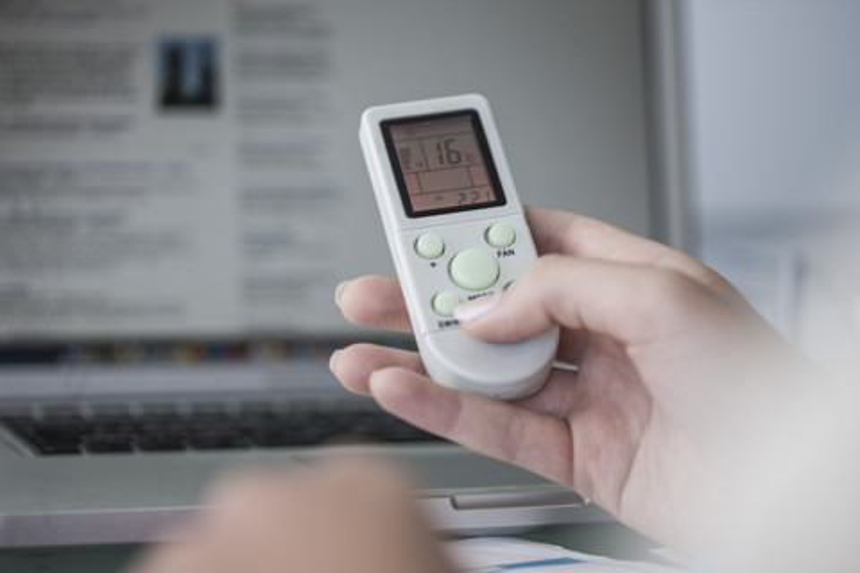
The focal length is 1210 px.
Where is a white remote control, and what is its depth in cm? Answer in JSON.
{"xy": [454, 235], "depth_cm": 46.0}
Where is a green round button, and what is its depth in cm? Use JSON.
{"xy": [473, 269], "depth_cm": 44.5}
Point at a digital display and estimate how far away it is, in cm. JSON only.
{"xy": [443, 163], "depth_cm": 47.5}
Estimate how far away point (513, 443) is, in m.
0.434
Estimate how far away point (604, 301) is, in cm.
38.4
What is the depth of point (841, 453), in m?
0.323
